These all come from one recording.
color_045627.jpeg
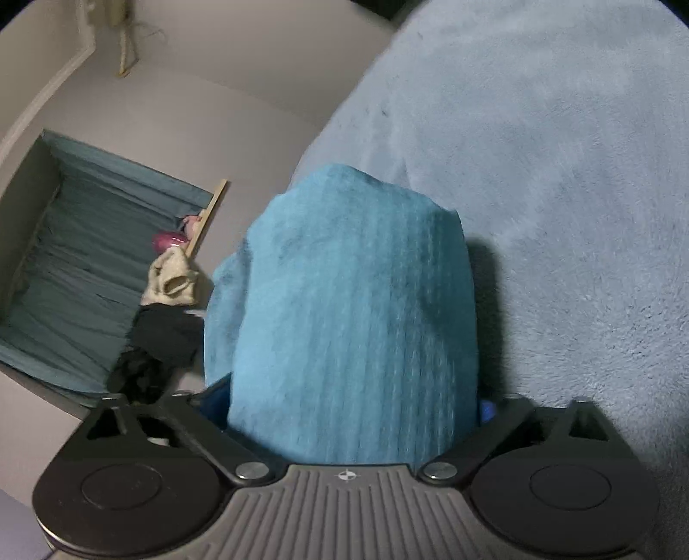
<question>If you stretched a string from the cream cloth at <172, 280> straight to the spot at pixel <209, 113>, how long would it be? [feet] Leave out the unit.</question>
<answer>4.7</answer>
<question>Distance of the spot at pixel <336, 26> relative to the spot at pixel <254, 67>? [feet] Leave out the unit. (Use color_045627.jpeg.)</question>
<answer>2.5</answer>
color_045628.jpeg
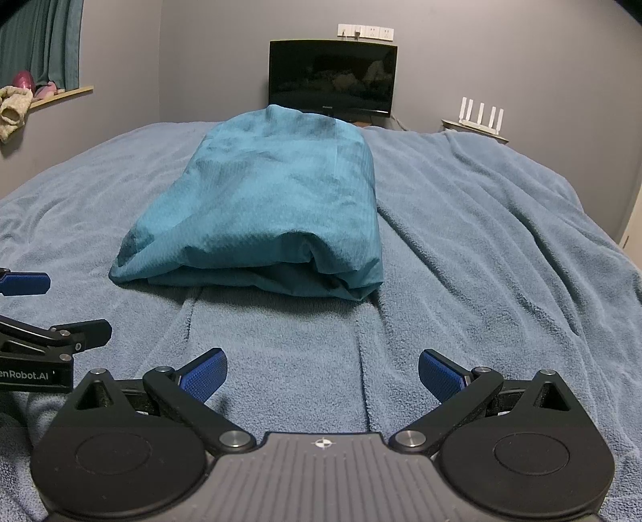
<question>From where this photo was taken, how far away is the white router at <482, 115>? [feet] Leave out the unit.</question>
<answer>5.4</answer>
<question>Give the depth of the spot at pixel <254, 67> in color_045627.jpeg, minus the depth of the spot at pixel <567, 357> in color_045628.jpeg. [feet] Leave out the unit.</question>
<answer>5.3</answer>
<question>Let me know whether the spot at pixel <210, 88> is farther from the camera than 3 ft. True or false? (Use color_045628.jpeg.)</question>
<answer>True</answer>
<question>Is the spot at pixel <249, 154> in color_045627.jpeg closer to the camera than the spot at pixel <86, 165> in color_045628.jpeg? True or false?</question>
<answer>False</answer>
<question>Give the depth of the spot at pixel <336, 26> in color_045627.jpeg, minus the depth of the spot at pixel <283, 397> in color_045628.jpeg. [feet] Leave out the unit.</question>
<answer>4.0</answer>
